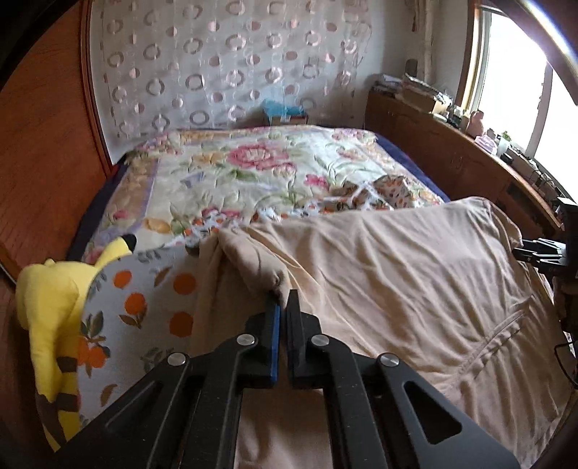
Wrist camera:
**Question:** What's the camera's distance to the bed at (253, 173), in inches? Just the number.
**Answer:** 28.9

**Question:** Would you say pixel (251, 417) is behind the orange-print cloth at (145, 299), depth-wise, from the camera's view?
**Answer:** no

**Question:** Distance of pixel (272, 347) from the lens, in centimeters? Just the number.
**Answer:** 7.6

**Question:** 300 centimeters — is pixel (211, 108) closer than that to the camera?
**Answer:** yes

